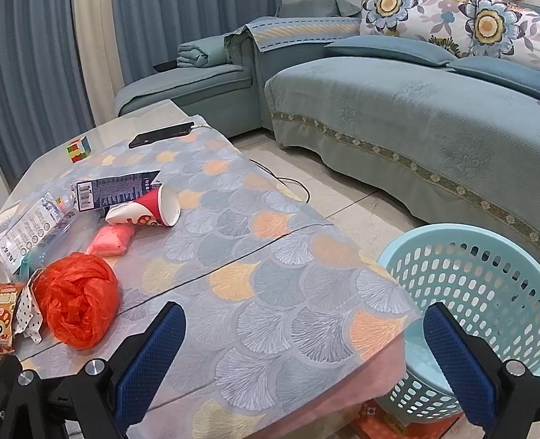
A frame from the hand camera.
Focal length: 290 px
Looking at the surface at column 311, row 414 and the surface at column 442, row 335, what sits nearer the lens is the surface at column 442, row 335.
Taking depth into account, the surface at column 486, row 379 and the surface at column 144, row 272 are 0.305 m apart.
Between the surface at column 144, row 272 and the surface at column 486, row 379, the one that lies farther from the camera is the surface at column 144, row 272.
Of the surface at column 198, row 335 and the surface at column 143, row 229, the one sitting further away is the surface at column 143, row 229.
